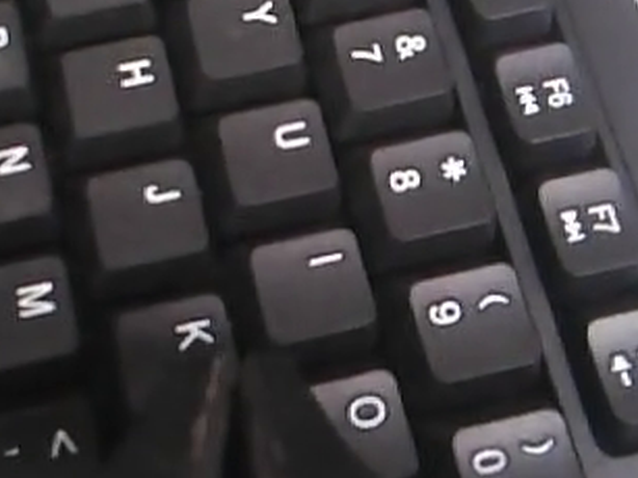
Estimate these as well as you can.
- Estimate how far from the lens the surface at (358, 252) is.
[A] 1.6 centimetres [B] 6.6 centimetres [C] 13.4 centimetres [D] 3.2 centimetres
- C
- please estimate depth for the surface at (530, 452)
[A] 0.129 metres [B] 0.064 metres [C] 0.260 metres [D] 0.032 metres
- A
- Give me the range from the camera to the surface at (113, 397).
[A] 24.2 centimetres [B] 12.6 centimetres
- B
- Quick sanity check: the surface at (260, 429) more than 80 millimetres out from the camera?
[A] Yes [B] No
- A
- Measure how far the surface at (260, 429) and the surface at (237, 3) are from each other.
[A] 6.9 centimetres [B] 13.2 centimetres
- A
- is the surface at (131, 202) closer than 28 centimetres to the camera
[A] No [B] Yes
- B
